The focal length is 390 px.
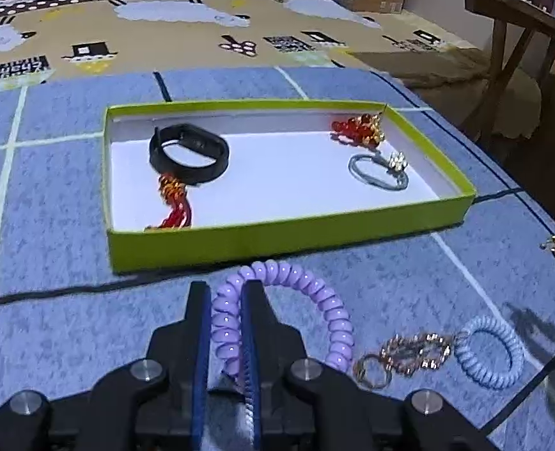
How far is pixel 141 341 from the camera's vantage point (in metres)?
0.189

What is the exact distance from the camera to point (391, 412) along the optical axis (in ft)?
0.234

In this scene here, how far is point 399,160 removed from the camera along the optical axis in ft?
1.120

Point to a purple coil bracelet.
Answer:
(325, 315)

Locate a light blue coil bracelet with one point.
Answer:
(488, 358)

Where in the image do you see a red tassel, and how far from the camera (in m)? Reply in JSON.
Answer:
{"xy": [175, 209], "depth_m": 0.255}

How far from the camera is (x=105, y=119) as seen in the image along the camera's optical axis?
27.7 centimetres

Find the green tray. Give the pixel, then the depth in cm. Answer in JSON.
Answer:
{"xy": [281, 240], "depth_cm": 24.0}

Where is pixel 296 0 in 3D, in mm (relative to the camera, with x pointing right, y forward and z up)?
(84, 1181, 754)

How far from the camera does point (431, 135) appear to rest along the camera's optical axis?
426 millimetres

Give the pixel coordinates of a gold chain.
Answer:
(405, 356)

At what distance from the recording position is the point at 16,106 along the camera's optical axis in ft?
1.065

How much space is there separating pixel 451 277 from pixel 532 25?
747 mm

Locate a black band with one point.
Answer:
[188, 153]

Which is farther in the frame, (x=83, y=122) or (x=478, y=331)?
(x=83, y=122)

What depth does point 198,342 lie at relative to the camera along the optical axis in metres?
0.086

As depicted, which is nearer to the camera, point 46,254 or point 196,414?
point 196,414

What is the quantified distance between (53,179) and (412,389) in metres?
0.284

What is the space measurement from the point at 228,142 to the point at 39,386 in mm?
248

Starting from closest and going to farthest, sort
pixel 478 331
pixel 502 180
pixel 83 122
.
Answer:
1. pixel 478 331
2. pixel 83 122
3. pixel 502 180

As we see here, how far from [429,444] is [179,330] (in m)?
0.062

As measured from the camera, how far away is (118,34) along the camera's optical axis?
0.709 metres

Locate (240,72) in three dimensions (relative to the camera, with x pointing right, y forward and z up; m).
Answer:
(-0.042, 0.451, 0.185)
